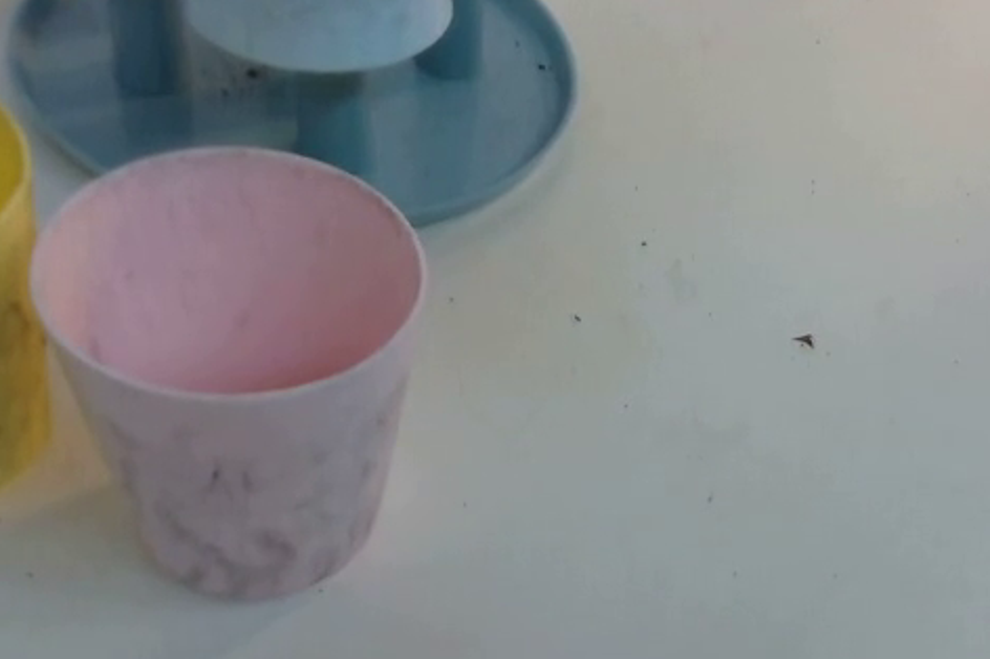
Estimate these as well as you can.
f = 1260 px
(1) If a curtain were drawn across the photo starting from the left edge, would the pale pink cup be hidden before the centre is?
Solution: yes
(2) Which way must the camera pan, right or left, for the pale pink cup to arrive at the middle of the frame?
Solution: left
